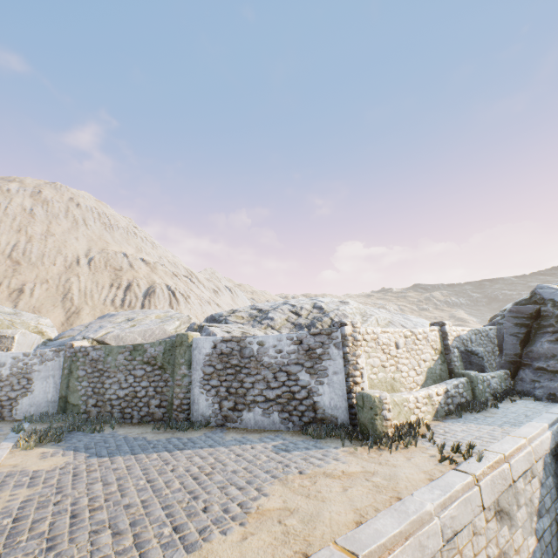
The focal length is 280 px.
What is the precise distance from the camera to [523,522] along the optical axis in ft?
18.3

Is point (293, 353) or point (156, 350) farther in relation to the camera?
point (156, 350)

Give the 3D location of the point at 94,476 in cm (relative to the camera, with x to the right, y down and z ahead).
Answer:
(-399, 427, 603)

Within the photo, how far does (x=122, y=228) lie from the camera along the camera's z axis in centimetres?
7350

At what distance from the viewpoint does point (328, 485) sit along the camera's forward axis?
5125 mm

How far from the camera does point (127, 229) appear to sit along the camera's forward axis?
75.0 m

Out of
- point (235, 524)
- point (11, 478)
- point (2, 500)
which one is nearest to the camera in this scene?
point (235, 524)

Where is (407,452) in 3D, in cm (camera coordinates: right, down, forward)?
(295, 399, 639)

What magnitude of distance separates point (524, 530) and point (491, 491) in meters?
1.63

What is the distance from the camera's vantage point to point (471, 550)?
441 cm

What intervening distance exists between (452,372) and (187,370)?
415 inches

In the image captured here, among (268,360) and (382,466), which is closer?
(382,466)

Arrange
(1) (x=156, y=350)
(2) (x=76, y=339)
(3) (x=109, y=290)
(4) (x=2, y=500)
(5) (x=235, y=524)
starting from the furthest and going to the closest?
(3) (x=109, y=290), (2) (x=76, y=339), (1) (x=156, y=350), (4) (x=2, y=500), (5) (x=235, y=524)

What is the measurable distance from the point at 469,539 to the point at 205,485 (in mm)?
4558

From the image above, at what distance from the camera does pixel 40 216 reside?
184ft

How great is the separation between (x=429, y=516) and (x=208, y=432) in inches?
260

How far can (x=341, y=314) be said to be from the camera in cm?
1795

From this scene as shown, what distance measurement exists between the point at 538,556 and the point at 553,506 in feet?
5.09

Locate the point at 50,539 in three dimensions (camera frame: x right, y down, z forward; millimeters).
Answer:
(-3288, 3739, 4008)

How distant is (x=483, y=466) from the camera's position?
527cm

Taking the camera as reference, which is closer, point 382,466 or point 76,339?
point 382,466

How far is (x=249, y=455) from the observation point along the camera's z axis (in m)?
6.74

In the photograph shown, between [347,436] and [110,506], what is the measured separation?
17.9 ft
